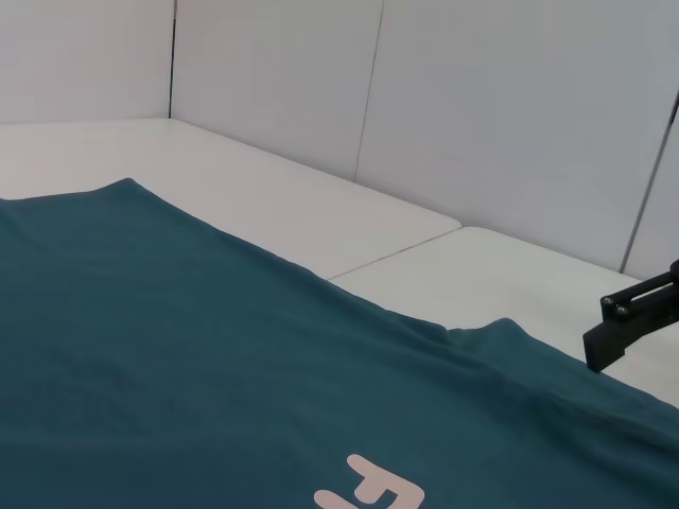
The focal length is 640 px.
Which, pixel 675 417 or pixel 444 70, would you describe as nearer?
pixel 675 417

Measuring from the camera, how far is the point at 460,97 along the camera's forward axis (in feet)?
2.765

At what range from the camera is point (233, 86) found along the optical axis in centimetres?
106.2

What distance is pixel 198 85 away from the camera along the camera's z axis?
3.626ft

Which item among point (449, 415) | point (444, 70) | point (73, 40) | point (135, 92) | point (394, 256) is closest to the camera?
point (449, 415)

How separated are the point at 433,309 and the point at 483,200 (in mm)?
313

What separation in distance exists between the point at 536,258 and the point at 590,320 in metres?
0.161

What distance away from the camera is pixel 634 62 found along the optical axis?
0.717 metres

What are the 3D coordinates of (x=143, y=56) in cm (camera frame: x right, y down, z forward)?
(-31.1, -33.3, 107.1)

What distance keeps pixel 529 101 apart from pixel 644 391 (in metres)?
0.411

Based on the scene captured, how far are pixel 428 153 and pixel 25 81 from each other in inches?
22.68

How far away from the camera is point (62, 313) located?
0.467 metres

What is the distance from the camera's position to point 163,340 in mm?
454

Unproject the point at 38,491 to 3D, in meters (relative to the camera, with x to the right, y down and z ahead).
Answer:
(-0.140, 0.111, 0.311)

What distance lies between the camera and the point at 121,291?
20.17 inches

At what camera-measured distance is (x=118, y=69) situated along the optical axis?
1.042 meters

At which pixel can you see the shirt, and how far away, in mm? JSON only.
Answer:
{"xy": [159, 351], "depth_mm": 442}
